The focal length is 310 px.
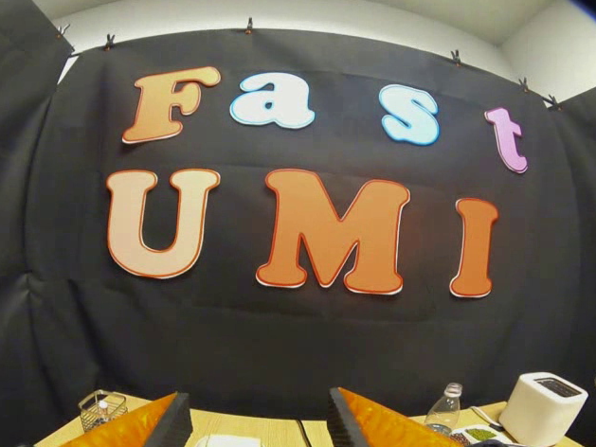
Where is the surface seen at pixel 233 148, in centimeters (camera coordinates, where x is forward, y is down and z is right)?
(70.2, -21.2, -15.1)

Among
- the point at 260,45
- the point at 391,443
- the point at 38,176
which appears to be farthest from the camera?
the point at 260,45

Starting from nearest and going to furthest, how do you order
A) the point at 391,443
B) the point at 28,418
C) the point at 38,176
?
the point at 391,443, the point at 28,418, the point at 38,176

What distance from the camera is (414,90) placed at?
31.50 inches

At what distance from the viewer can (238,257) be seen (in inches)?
25.08

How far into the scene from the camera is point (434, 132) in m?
0.75

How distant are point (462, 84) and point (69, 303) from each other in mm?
1454

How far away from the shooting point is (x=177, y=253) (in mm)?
628

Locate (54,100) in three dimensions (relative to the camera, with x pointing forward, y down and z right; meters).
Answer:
(0.690, -0.526, -0.795)

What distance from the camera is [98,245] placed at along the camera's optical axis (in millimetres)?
623

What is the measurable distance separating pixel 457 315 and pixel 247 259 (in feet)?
1.77

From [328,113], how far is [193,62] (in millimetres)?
492

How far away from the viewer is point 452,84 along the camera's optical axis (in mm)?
832

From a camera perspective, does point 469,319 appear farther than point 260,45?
No

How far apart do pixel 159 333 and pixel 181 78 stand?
0.83 meters

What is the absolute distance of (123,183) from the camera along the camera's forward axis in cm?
65.9

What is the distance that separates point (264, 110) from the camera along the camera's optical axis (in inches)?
29.23

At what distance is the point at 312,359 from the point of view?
2.000 ft

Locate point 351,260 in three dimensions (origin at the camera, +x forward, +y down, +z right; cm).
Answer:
(64.1, 9.0, 11.7)

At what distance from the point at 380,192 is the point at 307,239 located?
0.699 ft

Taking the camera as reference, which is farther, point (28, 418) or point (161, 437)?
point (28, 418)

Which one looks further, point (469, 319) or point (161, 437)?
point (469, 319)

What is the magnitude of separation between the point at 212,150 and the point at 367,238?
43.5cm
